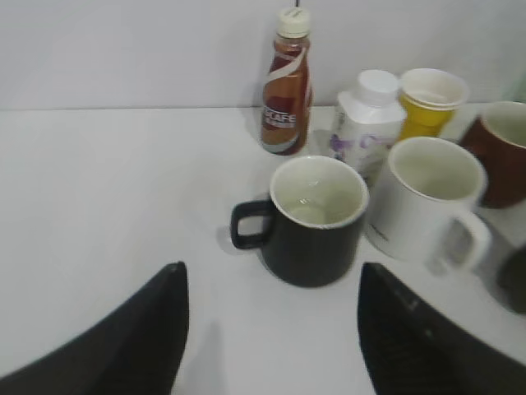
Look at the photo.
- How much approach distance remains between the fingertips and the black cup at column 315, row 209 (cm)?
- 26.0 cm
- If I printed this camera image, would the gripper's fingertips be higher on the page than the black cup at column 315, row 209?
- no
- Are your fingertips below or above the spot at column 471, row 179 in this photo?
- below
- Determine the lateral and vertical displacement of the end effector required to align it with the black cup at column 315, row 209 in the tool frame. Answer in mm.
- right 47 mm / down 93 mm
